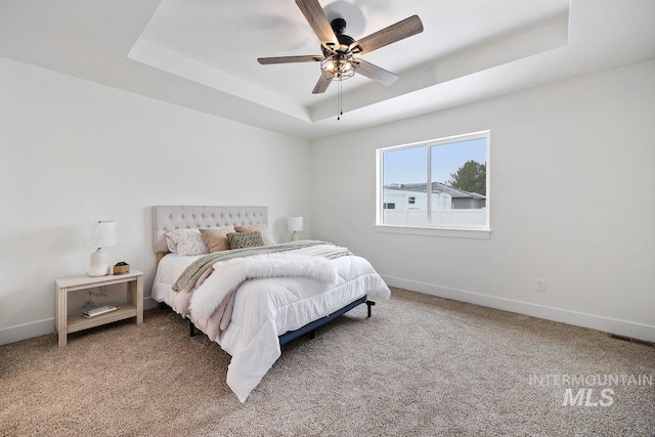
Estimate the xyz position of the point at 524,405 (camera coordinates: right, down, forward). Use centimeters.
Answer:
(118, 112, 166)

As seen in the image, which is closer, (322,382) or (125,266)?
(322,382)

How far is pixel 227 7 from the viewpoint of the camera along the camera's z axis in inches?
81.6

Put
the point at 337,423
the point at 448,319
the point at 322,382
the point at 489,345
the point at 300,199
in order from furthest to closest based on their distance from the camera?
the point at 300,199
the point at 448,319
the point at 489,345
the point at 322,382
the point at 337,423

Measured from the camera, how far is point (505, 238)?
321cm

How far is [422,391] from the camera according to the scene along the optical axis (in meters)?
1.79

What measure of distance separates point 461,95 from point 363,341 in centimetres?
285

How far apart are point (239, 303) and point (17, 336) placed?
7.35 ft

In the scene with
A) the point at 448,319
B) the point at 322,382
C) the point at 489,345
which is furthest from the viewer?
the point at 448,319

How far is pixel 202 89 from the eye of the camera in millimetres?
2988

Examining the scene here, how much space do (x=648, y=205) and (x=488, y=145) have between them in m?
1.47

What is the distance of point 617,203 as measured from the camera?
8.44 feet

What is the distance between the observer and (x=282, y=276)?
2.17 metres

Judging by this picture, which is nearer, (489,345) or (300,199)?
(489,345)

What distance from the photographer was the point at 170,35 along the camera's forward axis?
239cm

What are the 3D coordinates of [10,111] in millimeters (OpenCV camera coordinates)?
(-2795, -948, 2451)

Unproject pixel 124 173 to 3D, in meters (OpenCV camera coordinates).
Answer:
(-2.26, -0.50, 3.09)

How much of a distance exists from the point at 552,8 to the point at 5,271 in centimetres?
495

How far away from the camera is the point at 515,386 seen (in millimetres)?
1838

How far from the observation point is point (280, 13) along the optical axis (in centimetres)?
214

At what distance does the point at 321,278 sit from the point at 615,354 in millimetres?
2419

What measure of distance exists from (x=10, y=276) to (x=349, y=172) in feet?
13.3

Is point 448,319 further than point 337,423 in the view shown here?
Yes
